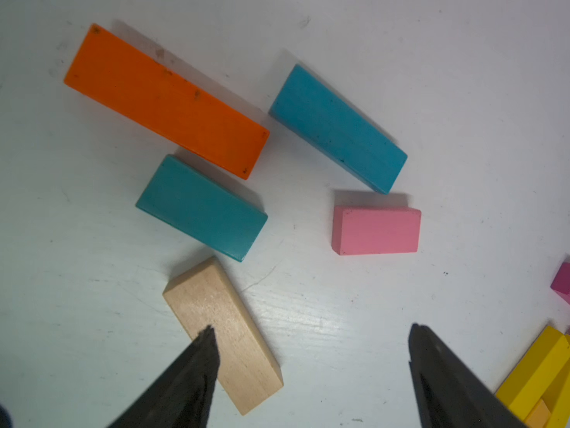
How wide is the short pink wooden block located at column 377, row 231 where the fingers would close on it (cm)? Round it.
Roughly 3 centimeters

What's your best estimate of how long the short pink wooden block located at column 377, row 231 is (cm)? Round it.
Roughly 6 centimeters

